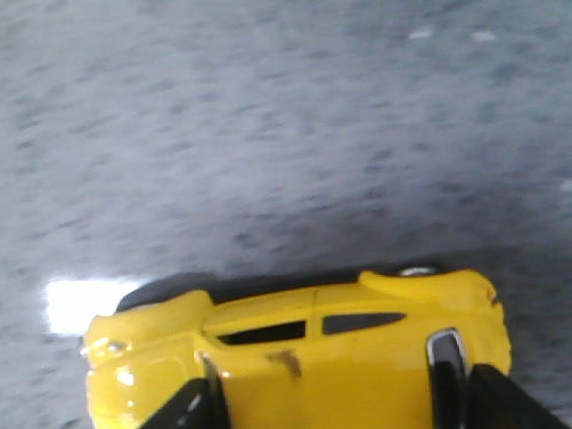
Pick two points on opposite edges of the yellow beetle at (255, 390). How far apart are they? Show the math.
True span ≈ 9.3 cm
Endpoints: (89, 408), (509, 363)
Span in the image = sqrt((509 - 89)^2 + (408 - 363)^2) = 422 px
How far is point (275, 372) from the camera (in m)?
0.109
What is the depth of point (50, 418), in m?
0.151
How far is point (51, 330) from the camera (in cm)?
14.7
